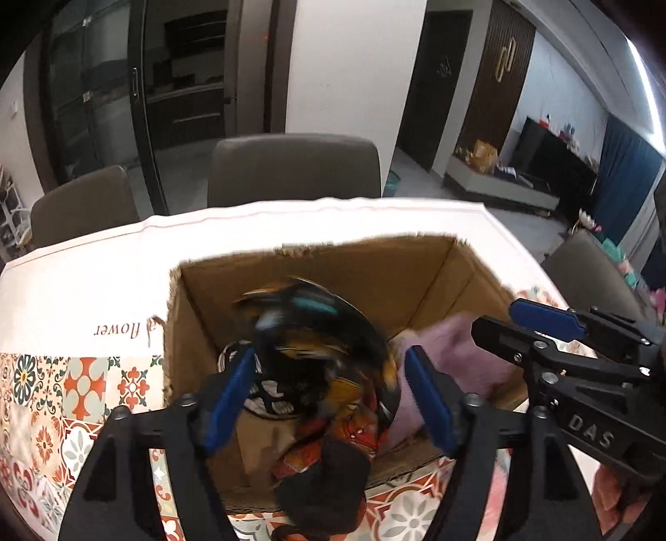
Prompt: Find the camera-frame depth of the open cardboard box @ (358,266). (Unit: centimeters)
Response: 20.0 centimeters.

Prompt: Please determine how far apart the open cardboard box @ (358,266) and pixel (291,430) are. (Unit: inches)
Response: 6.5 inches.

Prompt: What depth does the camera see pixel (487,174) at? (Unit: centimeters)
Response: 192.0 centimeters.

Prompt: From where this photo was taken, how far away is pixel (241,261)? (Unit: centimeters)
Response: 16.3 centimeters.

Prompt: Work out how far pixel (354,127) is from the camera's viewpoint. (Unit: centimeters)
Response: 111.4 centimeters.

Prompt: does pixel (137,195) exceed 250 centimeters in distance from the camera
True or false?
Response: False.

